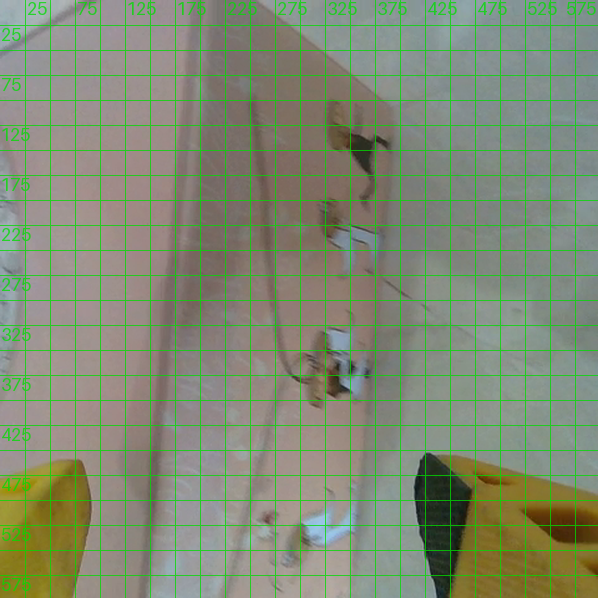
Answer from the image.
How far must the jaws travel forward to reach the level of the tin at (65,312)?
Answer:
0.041 metres forward.
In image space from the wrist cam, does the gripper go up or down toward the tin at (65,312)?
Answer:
Up, in the image.
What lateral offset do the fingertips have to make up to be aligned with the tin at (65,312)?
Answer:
Close to 0.047 metres to the left.
